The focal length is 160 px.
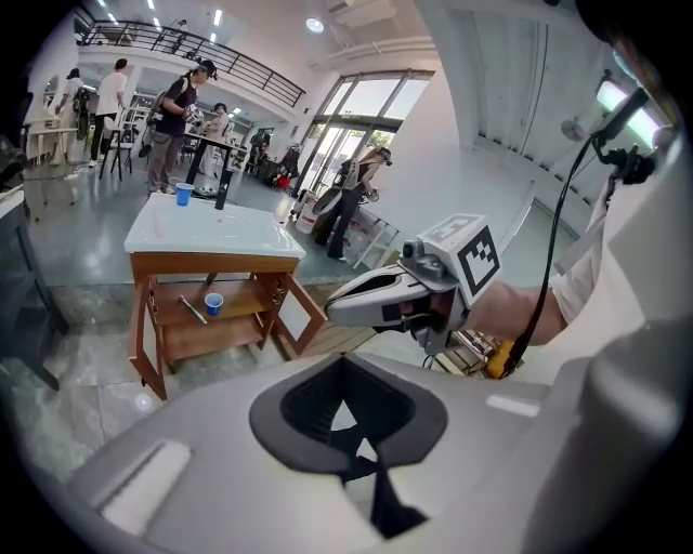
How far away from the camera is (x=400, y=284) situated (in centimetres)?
17.0

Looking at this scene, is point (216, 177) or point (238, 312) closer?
point (238, 312)

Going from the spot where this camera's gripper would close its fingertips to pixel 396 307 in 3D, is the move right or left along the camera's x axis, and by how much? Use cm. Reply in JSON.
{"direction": "right", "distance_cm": 4.4}

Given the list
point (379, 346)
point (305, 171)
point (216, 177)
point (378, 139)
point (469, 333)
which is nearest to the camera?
point (379, 346)

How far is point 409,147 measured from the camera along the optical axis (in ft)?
7.06

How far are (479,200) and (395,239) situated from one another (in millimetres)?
1306

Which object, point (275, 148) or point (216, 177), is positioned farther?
point (275, 148)

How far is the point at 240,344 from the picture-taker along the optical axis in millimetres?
803

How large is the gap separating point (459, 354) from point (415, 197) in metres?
2.38

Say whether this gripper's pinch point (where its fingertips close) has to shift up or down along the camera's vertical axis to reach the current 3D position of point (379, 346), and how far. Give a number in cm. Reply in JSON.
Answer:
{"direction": "down", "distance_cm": 69.8}

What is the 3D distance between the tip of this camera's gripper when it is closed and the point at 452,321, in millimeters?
108

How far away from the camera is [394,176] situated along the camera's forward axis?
234.3 centimetres

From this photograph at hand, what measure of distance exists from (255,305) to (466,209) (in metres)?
2.56

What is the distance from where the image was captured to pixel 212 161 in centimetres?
226.3

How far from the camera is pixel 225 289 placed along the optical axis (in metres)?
0.71

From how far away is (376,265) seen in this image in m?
2.44

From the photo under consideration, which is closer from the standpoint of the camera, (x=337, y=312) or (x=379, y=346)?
(x=337, y=312)

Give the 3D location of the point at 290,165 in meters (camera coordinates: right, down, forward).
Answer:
(-1.484, -3.092, 3.940)

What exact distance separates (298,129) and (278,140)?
676 mm

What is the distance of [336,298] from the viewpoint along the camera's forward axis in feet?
0.59

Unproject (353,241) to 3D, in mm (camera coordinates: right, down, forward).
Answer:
(134, -470, 2246)

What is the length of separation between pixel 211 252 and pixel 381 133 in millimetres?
4001

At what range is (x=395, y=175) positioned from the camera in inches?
91.77

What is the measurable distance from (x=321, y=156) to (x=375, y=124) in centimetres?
159.3

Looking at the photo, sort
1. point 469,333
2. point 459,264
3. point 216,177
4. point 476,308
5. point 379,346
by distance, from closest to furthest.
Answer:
point 459,264 → point 476,308 → point 379,346 → point 469,333 → point 216,177

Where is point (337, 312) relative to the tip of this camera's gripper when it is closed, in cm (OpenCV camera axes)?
(-1.5, -1.5, 5.5)

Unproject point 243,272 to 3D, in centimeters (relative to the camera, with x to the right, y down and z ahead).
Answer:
(-35.0, -1.1, 51.5)
